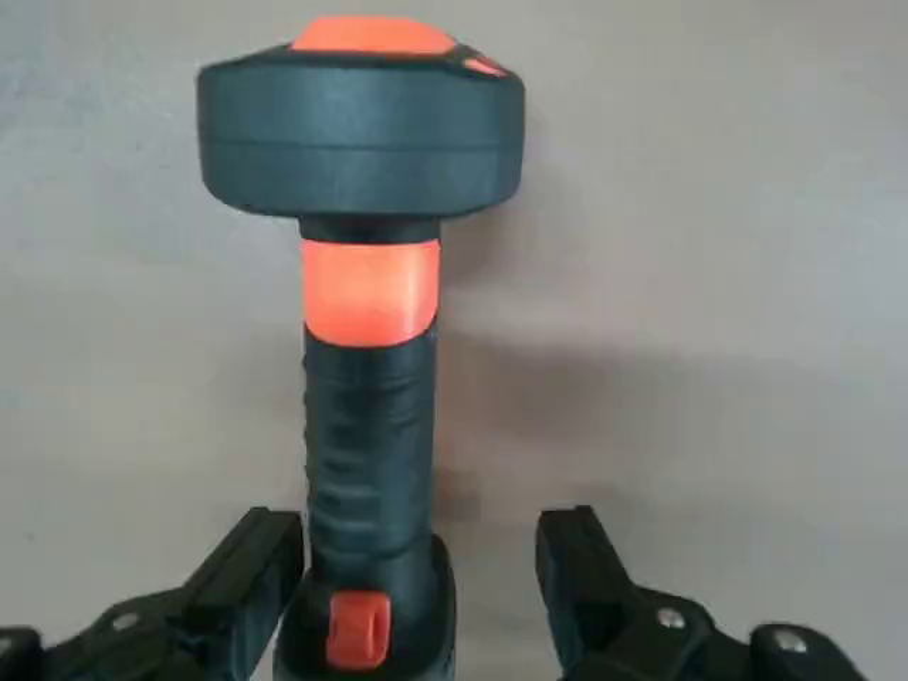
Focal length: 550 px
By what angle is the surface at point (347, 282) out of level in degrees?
approximately 11°

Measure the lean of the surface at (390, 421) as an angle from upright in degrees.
approximately 68°

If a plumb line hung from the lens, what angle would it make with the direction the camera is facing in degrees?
approximately 6°

